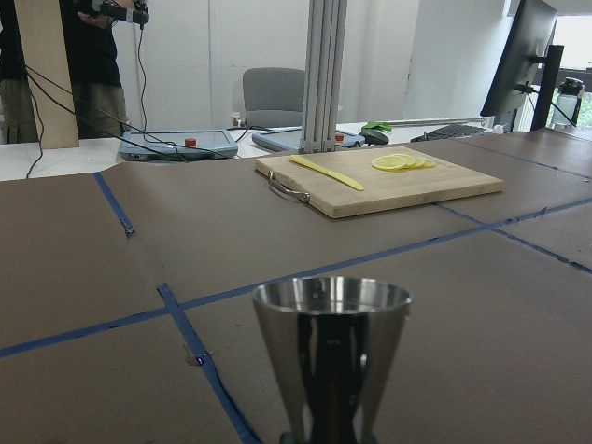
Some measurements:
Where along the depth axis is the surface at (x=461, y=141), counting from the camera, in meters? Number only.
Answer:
1.043
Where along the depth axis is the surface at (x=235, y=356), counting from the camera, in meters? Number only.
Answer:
0.306
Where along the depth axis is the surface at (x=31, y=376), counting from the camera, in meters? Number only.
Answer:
0.278
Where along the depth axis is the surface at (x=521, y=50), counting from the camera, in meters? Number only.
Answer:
1.206
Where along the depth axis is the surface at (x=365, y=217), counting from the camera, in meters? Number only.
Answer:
0.560
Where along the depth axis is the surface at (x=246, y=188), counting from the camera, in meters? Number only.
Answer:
0.639
